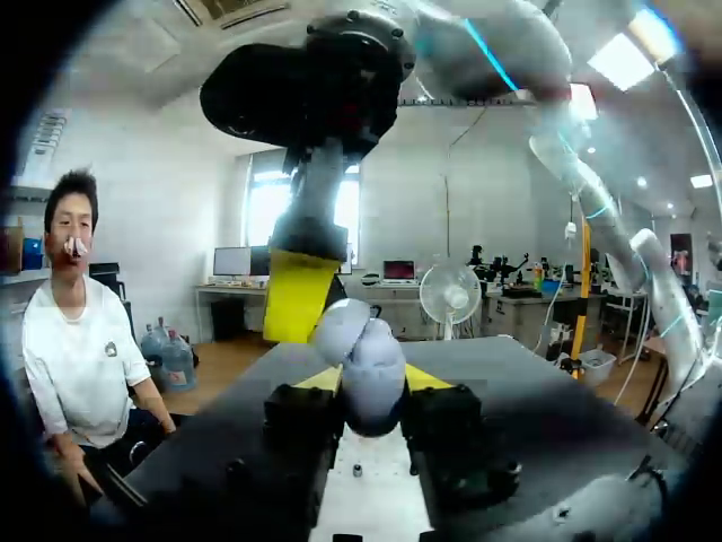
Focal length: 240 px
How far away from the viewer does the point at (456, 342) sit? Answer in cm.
It's 62.8 cm away.
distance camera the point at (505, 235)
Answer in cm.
266.3 cm from the camera.
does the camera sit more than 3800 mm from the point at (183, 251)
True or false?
False
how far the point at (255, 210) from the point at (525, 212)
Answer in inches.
I'd say 145.8 in.
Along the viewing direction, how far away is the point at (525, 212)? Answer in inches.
I'd estimate 102.4 in.
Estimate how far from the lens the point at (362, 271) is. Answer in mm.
It's 2577 mm away.
